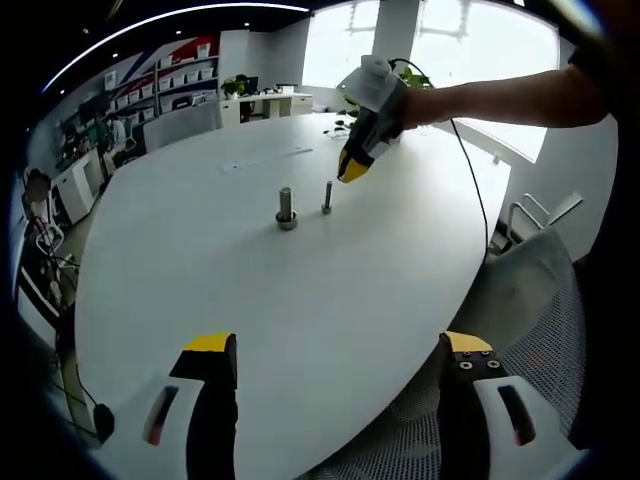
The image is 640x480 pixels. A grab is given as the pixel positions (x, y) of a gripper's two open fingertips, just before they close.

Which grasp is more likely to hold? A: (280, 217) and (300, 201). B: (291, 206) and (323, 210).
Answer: A

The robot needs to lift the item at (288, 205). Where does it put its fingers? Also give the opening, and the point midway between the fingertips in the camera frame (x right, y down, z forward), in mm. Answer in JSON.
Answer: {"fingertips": [[273, 214], [297, 200]], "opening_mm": 52, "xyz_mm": [-70, -59, 319]}

